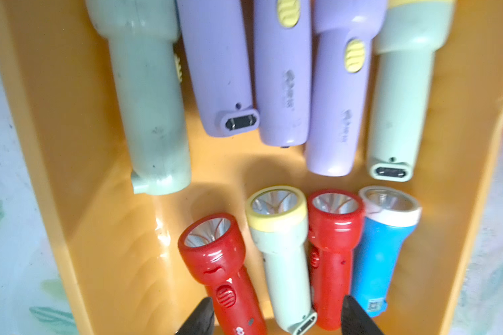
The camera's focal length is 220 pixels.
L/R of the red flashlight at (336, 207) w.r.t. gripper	right
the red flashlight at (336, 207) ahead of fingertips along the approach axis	3.1in
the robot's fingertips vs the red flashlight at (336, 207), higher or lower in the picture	lower
